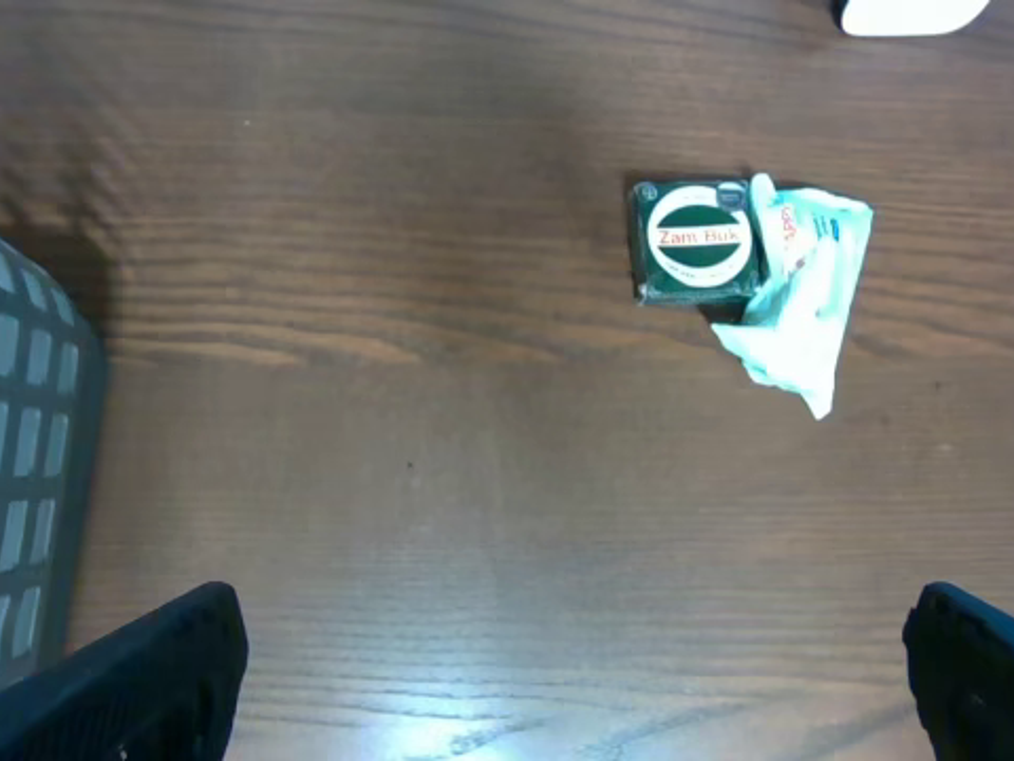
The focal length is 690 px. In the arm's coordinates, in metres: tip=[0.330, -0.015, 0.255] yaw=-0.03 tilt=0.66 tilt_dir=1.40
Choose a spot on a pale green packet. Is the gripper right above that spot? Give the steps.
Pale green packet: pixel (786, 339)
Where the gripper would land: (510, 545)
Error right in the image: about 0.135 m
Error up in the image: about 0.104 m
Image right, in the arm's axes = (cos(yaw), sin(yaw)) = (cos(-0.03), sin(-0.03)) = (1.000, -0.030)
Image up, in the arm's axes = (-sin(yaw), cos(yaw)) = (0.030, 1.000)
Move = error right * image right + error up * image up = 0.135 * (1.000, -0.030) + 0.104 * (0.030, 1.000) = (0.138, 0.100) m
Goal = tip + move = (0.330, -0.015) + (0.138, 0.100) = (0.468, 0.085) m
Distance to move = sqrt(0.138^2 + 0.100^2) = 0.170 m
Lined up (within 0.02 m)? 0.170 >= 0.02, so no
